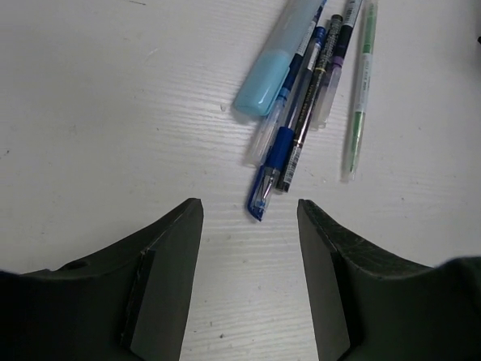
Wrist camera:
Centering the tool tip on the highlighter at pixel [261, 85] calls for a sideways translation of 6mm right.
Aligning the TCP with the blue pen at pixel [269, 174] requires a shift to the right.
The lateral offset of the green pen at pixel [353, 139] from the gripper fingertips is 76mm right.
Ignoring sideways offset, the green pen at pixel [353, 139] is ahead of the fingertips along the tool axis by 88mm.
The forward offset of the highlighter from the gripper's fingertips along the gripper's pointing direction is 88mm.
